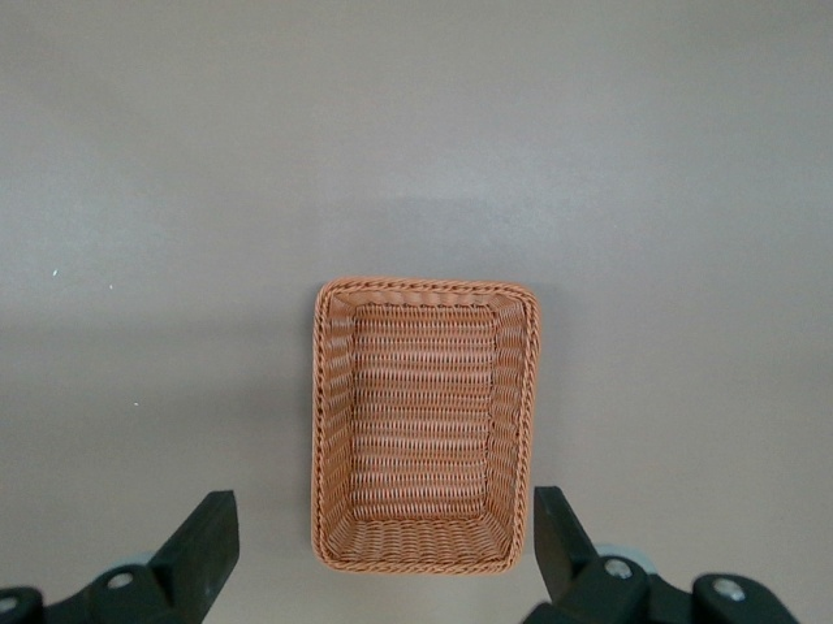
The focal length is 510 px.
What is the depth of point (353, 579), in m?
0.635
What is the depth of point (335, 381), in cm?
57.1
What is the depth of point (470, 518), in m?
0.628
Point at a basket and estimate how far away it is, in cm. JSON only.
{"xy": [426, 363], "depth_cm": 60.5}
